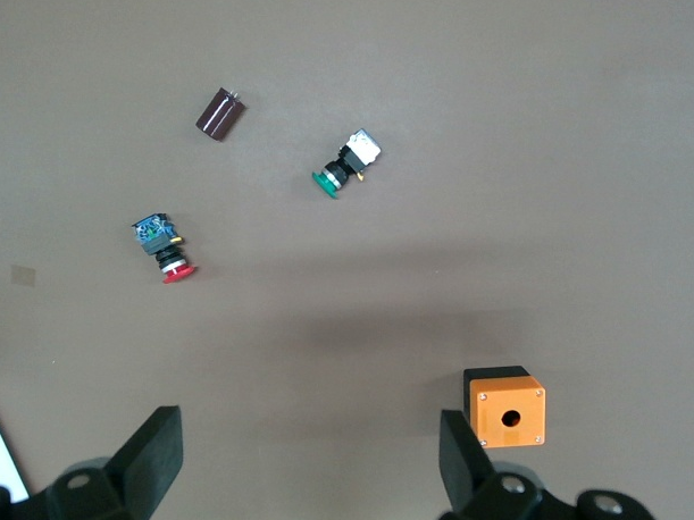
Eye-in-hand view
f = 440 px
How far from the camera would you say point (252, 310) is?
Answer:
54.6 centimetres
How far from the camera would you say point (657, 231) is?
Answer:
52.4 centimetres
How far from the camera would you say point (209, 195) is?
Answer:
52.1 centimetres
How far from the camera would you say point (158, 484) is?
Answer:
13.2 centimetres
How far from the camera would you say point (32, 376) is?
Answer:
56.4 centimetres
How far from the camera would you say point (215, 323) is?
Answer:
54.9 centimetres
